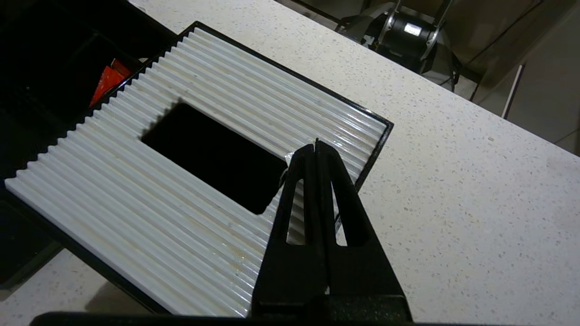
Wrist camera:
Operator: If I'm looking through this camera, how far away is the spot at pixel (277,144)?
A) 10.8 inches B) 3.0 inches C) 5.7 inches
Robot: C
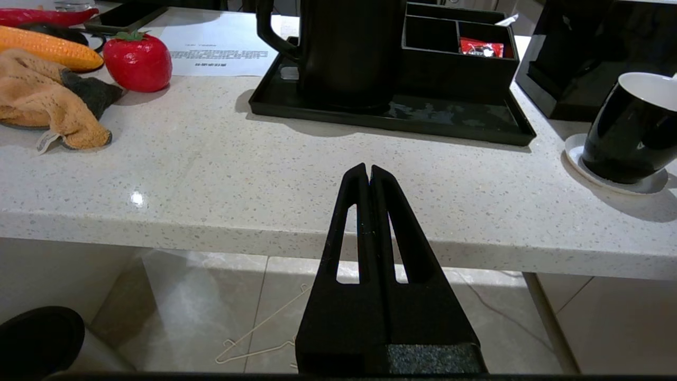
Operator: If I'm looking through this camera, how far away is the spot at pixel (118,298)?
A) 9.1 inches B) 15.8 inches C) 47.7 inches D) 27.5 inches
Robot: C
